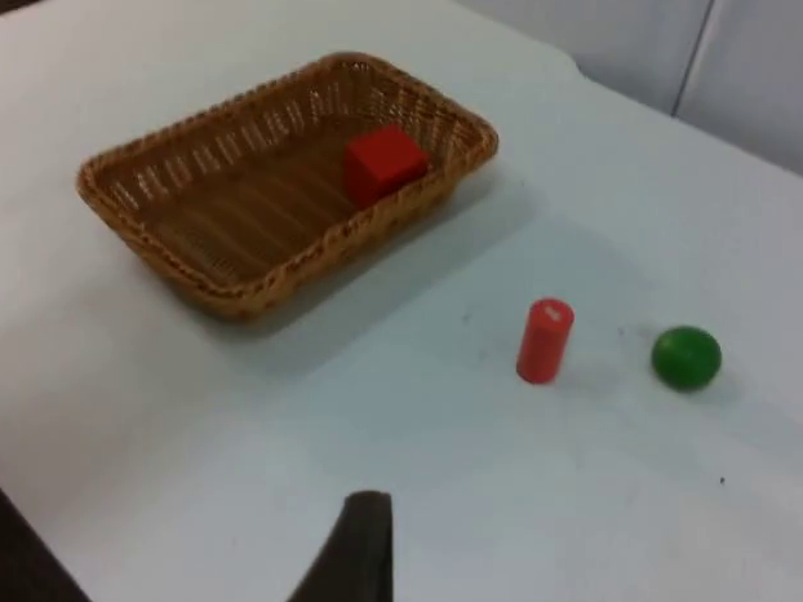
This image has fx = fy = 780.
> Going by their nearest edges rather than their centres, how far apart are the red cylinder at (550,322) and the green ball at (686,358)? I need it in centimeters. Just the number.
6.1
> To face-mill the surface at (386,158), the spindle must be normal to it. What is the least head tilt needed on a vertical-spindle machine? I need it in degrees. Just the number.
4
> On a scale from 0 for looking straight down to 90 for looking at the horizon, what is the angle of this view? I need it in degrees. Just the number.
45
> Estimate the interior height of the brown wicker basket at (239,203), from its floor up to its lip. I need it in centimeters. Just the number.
5.3
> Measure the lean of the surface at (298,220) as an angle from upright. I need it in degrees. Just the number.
90
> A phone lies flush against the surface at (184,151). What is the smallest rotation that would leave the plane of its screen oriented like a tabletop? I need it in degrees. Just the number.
76
